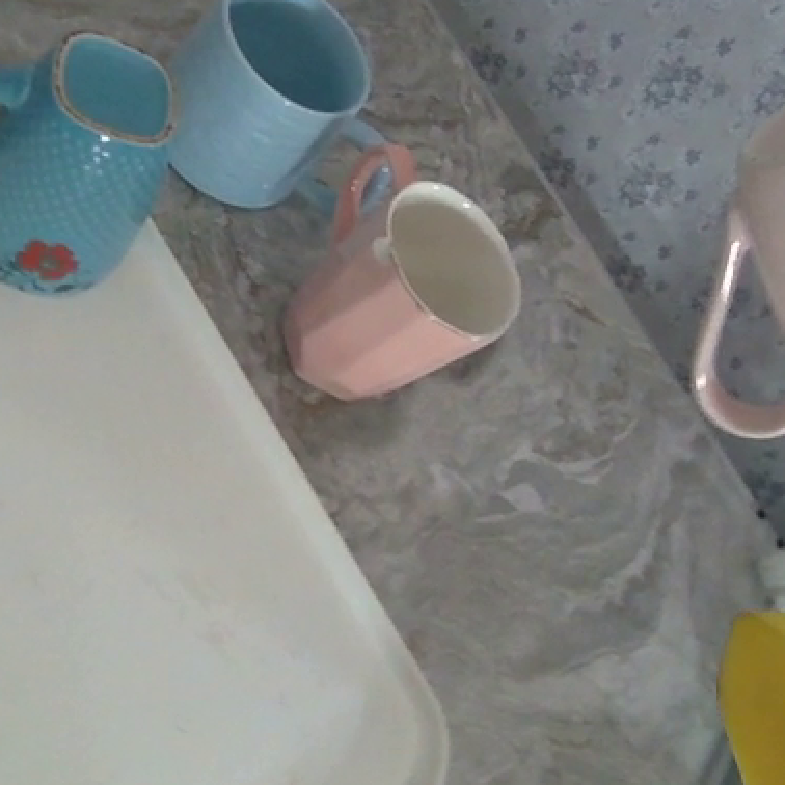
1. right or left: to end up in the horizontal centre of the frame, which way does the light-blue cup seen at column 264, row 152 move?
right
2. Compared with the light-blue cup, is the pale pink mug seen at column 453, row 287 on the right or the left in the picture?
right
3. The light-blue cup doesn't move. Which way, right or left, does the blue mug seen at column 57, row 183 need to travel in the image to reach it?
right
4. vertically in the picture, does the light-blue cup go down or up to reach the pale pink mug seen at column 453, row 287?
down
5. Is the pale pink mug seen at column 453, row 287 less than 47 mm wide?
no
